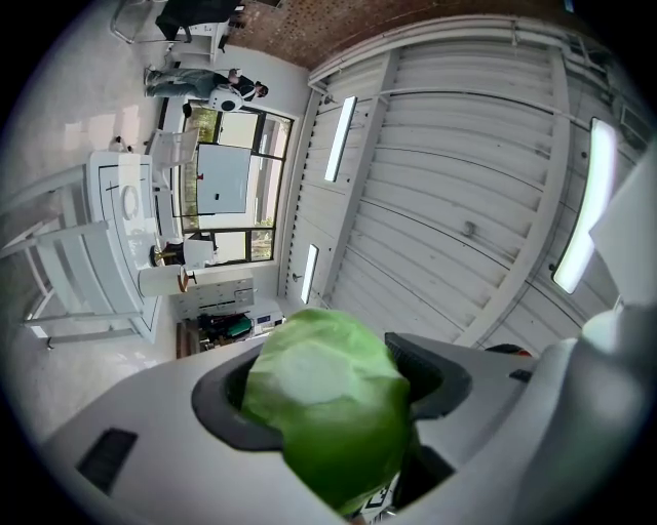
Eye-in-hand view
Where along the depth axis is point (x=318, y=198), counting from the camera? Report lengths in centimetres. 264.7cm
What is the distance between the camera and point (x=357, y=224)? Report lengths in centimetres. 201.0cm
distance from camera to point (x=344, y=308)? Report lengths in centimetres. 241.5cm
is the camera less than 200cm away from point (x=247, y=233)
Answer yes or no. no
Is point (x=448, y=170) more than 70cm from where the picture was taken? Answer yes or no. yes
